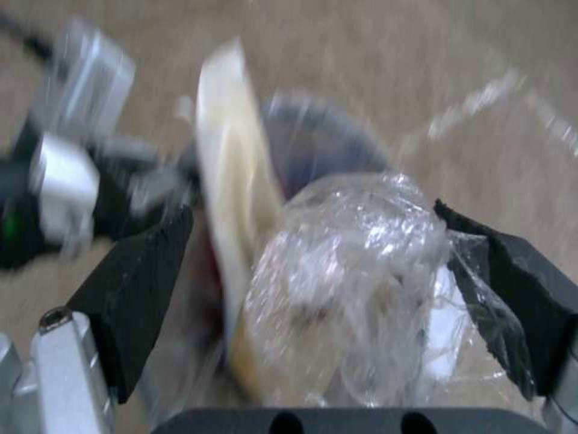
If you measured from the camera, how much farther would the surface at [249, 140] be than the surface at [51, 241]? Tell me briefly. -> Around 66 millimeters deeper.
For the surface at [77, 243] and the surface at [264, 97], which is farther from the camera? Answer in a sentence. -> I'd go with the surface at [264, 97].
What's the camera's distance to the surface at [29, 177]? Answer in a sentence. -> It's 166 millimeters away.
Camera distance of the surface at [120, 127]? Answer in a sentence. -> The camera is 705 millimeters from the surface at [120, 127].
What's the camera's distance to the surface at [91, 94]? Tell me briefly. -> Roughly 179 millimeters from the viewpoint.
Could you tell me how far apart the surface at [51, 241] and the surface at [77, 243] really are? Answer in a sentence. -> They're about 14 millimeters apart.
How far apart are the surface at [91, 94] and the surface at [249, 140] in real space, point to point? Tell me briefly. -> Approximately 108 millimeters.
